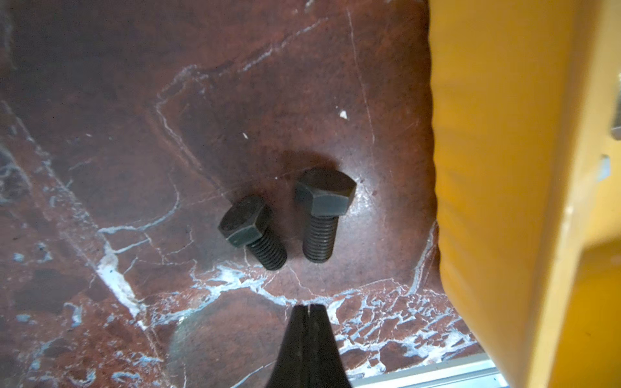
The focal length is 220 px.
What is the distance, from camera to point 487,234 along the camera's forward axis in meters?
0.072

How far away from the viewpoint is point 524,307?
61 millimetres

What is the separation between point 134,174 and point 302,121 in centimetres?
7.7

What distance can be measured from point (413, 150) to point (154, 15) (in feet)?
0.383

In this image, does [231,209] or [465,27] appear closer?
[465,27]

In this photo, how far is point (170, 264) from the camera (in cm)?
11.4

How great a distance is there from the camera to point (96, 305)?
0.386 feet

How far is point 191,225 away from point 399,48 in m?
0.120

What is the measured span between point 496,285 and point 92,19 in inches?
6.49

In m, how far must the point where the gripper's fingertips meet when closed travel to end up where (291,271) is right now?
0.031

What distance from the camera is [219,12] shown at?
3.14 inches

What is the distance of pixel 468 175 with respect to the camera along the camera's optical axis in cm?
7.8

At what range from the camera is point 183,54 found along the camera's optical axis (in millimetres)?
83

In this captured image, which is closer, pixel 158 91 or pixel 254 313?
pixel 158 91

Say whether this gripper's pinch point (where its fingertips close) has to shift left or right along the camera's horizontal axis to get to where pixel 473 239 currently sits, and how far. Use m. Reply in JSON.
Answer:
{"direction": "right", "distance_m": 0.062}

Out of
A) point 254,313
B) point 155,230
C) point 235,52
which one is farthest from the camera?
point 254,313

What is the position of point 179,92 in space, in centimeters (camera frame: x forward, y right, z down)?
(8.7, -5.2, -3.8)

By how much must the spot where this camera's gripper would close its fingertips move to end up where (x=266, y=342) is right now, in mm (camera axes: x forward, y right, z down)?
(46, -28, 40)

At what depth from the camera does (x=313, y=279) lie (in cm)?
12.7

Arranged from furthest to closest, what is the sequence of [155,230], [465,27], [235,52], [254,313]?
[254,313], [155,230], [235,52], [465,27]

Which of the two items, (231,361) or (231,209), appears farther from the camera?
(231,361)

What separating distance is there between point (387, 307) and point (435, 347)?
6.0 centimetres

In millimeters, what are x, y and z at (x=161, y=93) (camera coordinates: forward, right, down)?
(87, -59, -37)

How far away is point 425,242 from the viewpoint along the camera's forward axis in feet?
0.414

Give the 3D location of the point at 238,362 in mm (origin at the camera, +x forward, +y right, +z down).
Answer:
(144, -47, 106)

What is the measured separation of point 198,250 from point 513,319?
0.130 m

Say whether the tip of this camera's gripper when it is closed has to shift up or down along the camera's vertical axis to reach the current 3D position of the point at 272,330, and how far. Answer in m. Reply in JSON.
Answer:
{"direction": "down", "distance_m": 0.031}
